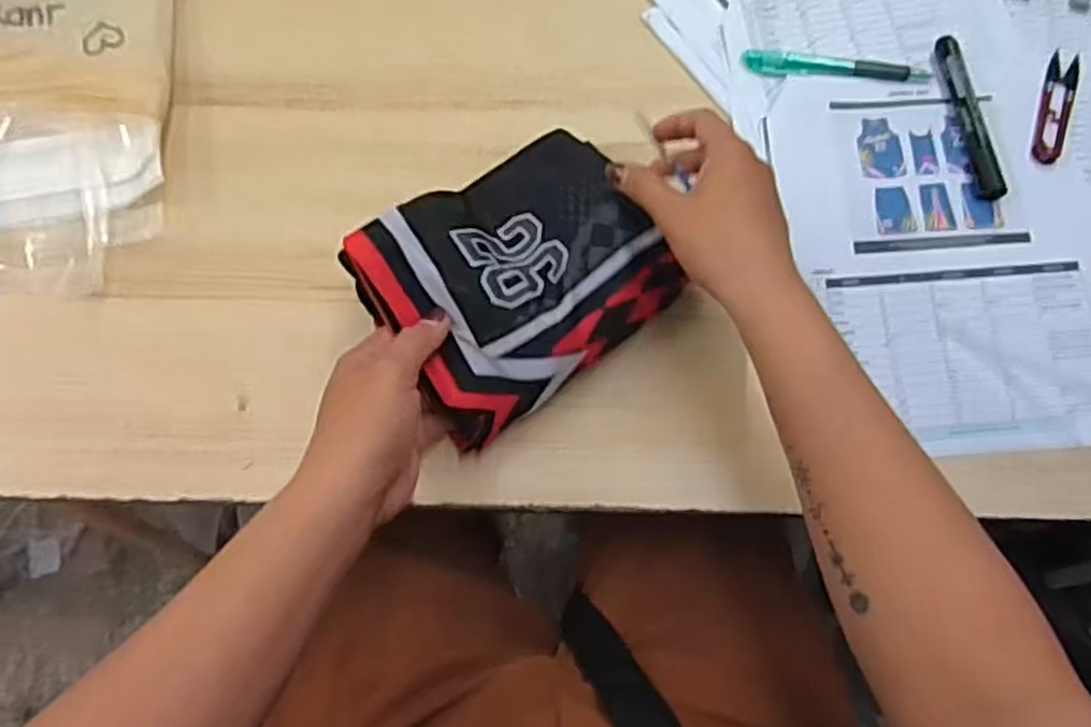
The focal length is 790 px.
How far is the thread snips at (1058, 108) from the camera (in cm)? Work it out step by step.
Edges: (1067, 54), (1045, 167)
Actual size ≈ 8.2 cm
Apparent size = √((1067 - 1045)² + (167 - 54)²) = 115 px
Depth = focal length × actual size / apparent size = 790 × 8.2 / 115 = 56.3 cm
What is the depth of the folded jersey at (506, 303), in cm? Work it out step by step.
Edges: (376, 323), (612, 165)
Actual size ≈ 16.8 cm
Apparent size = √((612 - 376)² + (323 - 165)²) = 284 px
Depth = focal length × actual size / apparent size = 790 × 16.8 / 284 = 46.7 cm
